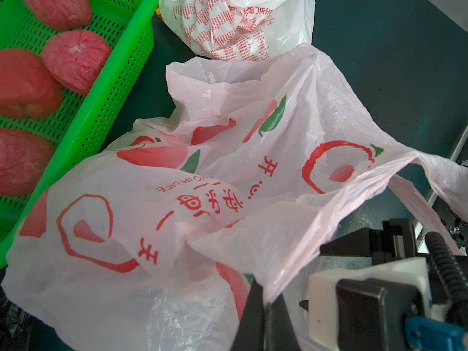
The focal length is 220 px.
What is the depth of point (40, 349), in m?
0.26
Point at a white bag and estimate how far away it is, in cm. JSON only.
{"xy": [239, 19], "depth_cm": 27.7}
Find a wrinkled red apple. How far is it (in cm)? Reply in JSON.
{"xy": [18, 89], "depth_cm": 23.7}
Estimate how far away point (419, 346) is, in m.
0.09
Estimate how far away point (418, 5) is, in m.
0.42
